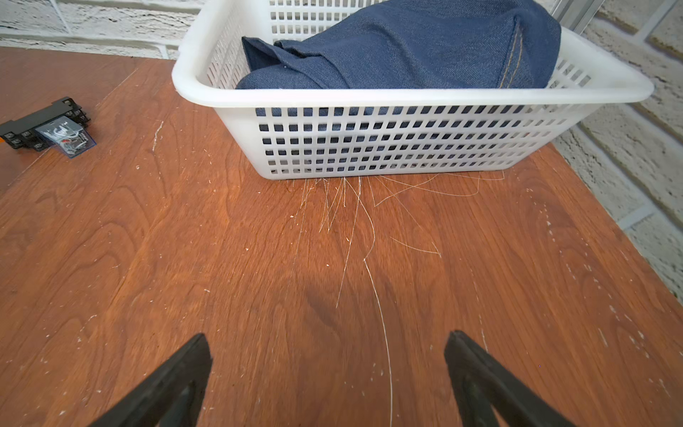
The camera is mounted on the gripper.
Is the pointing axis of your fingers within 3cm of the white perforated basket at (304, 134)?
Answer: No.
